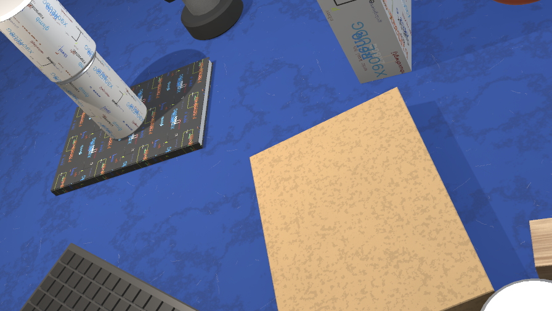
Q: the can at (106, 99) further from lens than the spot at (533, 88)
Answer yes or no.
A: Yes
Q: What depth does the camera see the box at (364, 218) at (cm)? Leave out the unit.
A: 58.7
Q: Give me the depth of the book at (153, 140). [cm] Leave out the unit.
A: 84.5
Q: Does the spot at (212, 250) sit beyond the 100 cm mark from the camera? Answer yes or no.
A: No
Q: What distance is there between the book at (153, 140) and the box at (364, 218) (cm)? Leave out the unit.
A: 36.4
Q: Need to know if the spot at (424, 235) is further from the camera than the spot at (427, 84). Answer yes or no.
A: No
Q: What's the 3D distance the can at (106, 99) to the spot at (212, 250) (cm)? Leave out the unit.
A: 26.7
